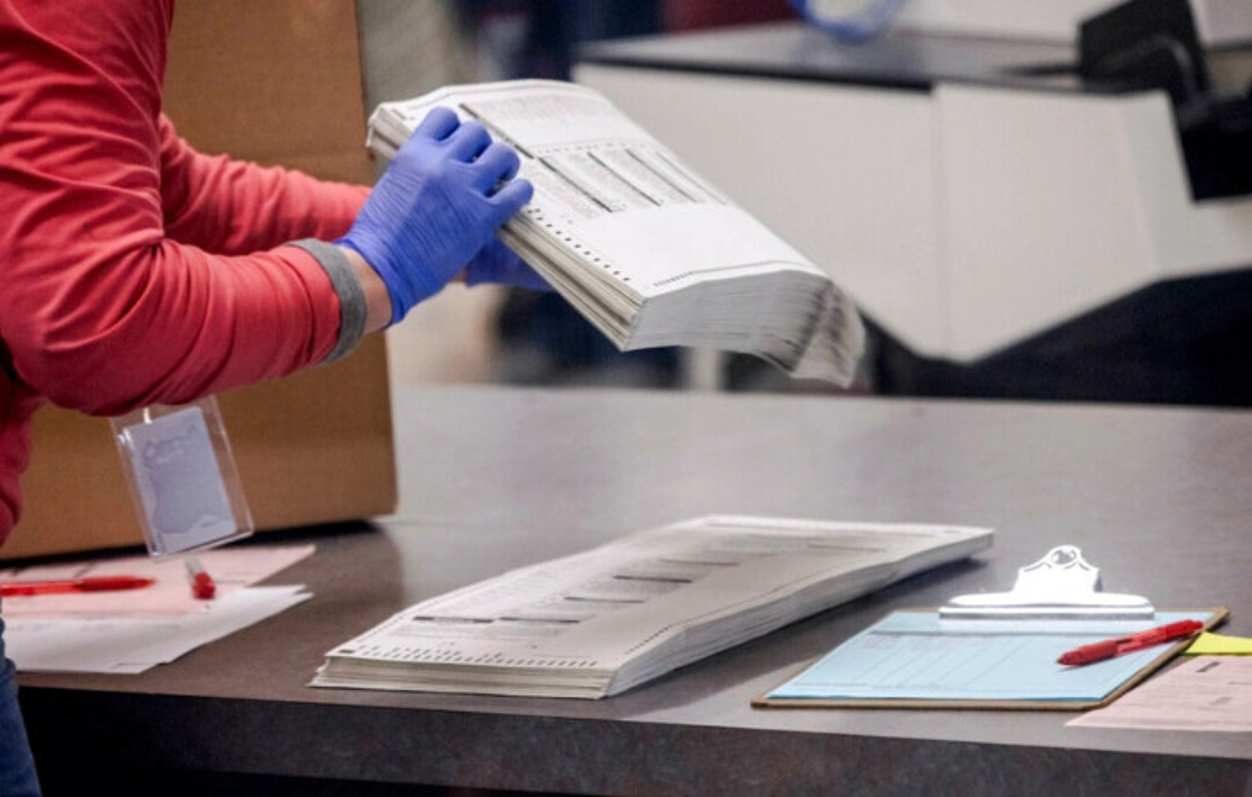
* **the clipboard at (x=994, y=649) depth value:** 6.2 ft
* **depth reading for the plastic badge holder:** 7.3 ft
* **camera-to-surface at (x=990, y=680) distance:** 6.0 ft
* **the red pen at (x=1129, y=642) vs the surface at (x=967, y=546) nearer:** The red pen at (x=1129, y=642)
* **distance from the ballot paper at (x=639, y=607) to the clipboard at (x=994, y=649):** 0.9 ft
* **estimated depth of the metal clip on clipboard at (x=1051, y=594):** 6.4 ft
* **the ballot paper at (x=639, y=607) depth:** 6.6 ft
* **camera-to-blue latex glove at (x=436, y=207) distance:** 6.6 ft
